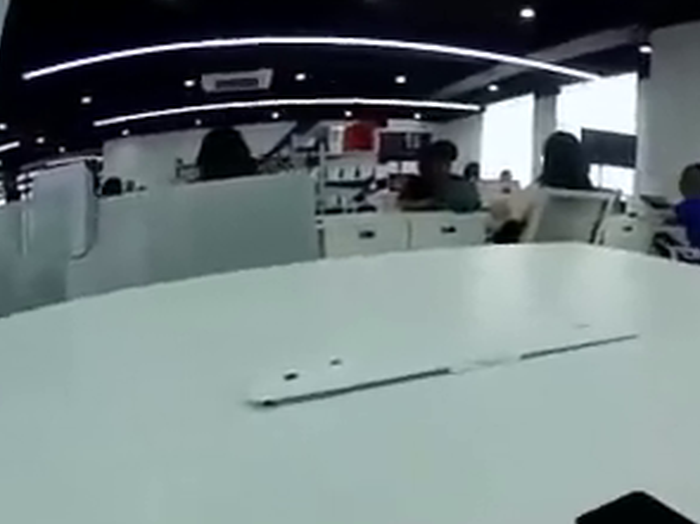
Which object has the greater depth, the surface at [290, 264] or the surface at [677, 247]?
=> surface at [677, 247]
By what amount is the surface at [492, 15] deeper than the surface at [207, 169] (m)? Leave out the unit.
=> 2.65
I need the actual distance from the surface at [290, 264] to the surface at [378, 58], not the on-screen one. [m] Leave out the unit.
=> 5.78
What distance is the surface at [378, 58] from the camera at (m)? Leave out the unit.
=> 6.07
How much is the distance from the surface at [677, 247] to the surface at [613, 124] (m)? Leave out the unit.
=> 3.47
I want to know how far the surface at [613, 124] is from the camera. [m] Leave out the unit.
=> 5.49
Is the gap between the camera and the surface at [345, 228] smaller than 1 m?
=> No.
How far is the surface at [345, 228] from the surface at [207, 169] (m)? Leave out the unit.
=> 0.71
